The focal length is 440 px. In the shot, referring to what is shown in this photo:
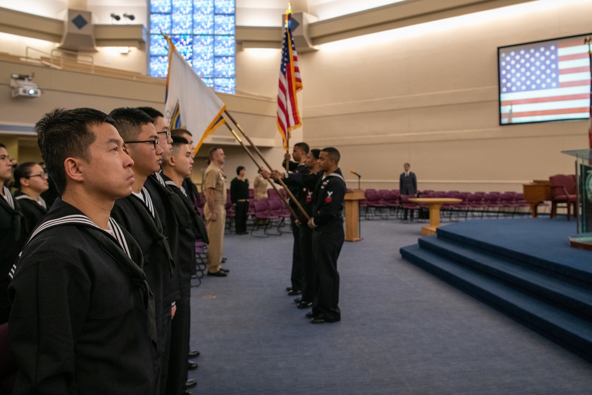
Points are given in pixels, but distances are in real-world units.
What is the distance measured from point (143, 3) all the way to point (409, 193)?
14.6 metres

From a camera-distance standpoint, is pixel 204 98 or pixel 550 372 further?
pixel 204 98

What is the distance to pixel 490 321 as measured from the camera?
429 cm

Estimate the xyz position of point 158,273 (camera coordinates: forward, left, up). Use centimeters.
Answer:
(198, 61, -34)

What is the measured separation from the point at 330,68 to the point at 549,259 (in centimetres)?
1529

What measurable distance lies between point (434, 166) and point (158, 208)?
1537 centimetres

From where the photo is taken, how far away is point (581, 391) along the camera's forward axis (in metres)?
2.88

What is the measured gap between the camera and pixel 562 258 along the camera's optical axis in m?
4.75

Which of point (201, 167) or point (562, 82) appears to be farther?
point (201, 167)

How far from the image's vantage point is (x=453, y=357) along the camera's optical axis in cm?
345

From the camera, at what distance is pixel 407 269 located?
22.2ft

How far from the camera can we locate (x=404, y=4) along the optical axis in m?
16.2

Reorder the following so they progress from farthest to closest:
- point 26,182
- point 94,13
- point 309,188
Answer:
1. point 94,13
2. point 309,188
3. point 26,182

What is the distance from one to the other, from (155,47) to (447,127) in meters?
13.1

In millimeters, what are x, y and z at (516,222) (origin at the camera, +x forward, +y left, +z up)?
(9133, -4527, -510)

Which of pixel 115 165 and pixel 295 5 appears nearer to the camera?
pixel 115 165

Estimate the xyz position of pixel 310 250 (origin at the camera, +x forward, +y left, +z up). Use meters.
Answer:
(5.00, -0.16, -0.60)

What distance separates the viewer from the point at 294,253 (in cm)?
548

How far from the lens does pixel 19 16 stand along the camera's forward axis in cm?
1800

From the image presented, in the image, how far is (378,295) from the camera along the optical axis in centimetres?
534

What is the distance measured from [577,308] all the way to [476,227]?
4389mm

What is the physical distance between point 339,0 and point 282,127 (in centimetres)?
1314

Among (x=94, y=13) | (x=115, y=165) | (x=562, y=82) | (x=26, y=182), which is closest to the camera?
(x=115, y=165)
